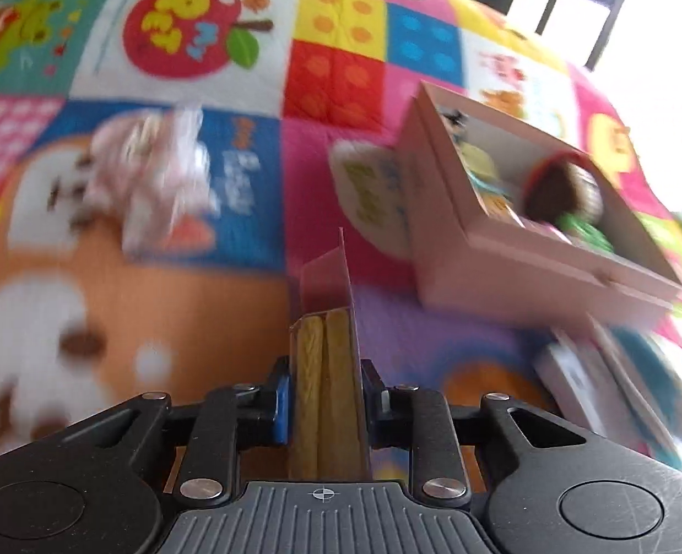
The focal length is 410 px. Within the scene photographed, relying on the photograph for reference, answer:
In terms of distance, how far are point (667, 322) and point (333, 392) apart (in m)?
0.39

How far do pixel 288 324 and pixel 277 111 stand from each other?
23.3cm

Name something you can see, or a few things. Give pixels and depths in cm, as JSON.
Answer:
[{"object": "pale plush toy", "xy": [150, 182], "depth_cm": 18.7}, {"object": "blue packet", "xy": [656, 369], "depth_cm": 18.4}, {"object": "flat pink blister pack", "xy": [329, 347], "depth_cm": 13.4}, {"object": "pink open box", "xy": [530, 264], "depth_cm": 20.0}]

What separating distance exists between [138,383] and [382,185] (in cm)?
22.4

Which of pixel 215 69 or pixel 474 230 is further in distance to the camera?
pixel 215 69

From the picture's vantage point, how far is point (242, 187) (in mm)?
255

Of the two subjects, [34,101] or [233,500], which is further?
[34,101]

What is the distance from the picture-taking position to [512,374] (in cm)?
21.1

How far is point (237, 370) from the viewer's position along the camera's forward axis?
166 millimetres

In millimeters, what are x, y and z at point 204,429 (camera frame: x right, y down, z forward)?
(-27, 31, 77)

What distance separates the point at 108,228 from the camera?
19.7 cm

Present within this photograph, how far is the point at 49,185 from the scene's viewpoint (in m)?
0.20

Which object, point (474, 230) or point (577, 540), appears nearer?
point (577, 540)

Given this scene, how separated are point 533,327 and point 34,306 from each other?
0.28 m

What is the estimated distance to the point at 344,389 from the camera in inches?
4.71

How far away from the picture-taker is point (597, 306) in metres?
0.22

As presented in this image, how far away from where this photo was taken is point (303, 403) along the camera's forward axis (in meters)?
0.12

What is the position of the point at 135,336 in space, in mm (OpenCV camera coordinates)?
(-87, 26, 160)
